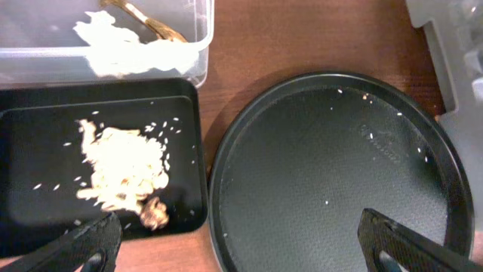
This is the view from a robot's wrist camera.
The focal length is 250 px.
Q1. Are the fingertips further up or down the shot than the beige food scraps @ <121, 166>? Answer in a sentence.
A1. The fingertips are further down in the shot.

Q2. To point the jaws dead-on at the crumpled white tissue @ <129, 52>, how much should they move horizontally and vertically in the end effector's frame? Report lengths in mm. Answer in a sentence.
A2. The alignment correction needed for the crumpled white tissue @ <129, 52> in the gripper's own frame is 113 millimetres to the left and 40 millimetres up.

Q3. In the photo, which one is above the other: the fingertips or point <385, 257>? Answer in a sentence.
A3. The fingertips appear above point <385, 257> in the photo.

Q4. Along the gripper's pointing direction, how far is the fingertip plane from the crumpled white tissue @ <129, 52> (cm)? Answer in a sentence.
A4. Depth-wise, along the approach, the crumpled white tissue @ <129, 52> lies in front of the fingers by 18.7 centimetres.

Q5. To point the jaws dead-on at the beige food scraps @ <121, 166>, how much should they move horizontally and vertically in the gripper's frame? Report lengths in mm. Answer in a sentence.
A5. The in-plane displacement from the gripper axis to the beige food scraps @ <121, 166> amounts to 150 millimetres to the left and 96 millimetres down.

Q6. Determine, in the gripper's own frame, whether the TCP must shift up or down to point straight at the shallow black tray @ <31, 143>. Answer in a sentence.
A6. To aim directly at the shallow black tray @ <31, 143>, the end effector must shift, in its own frame, down.

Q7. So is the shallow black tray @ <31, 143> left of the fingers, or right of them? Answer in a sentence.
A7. Measured against the claw, the shallow black tray @ <31, 143> lies left.

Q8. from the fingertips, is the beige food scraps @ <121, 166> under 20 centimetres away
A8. no

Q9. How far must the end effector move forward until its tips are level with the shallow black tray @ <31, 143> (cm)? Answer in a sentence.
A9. Along where the gripper points, the separation between its tips and the shallow black tray @ <31, 143> is 20.0 centimetres.

